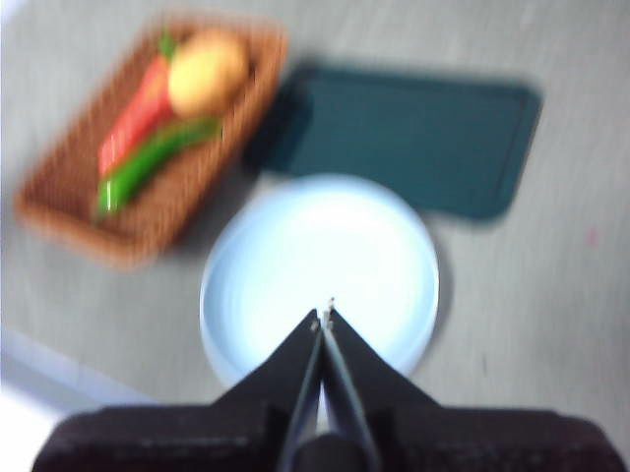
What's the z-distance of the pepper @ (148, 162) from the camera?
44.9 cm
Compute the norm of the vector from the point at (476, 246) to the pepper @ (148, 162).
32.4 cm
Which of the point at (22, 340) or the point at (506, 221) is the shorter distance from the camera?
the point at (506, 221)
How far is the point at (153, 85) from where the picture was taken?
47.2 cm
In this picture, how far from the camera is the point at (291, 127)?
46.5 cm
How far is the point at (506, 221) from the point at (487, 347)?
10.7 cm
